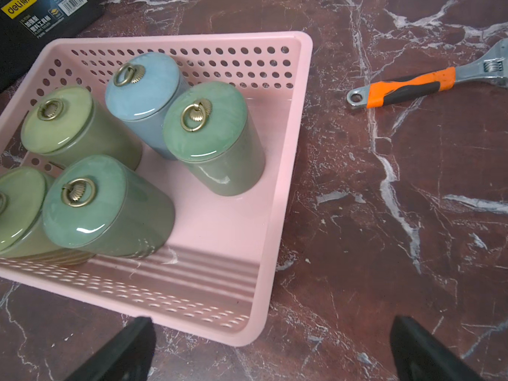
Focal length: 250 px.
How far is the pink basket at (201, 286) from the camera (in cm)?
24.4
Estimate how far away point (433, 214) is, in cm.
24.2
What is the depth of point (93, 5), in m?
0.452
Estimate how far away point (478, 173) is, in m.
0.248
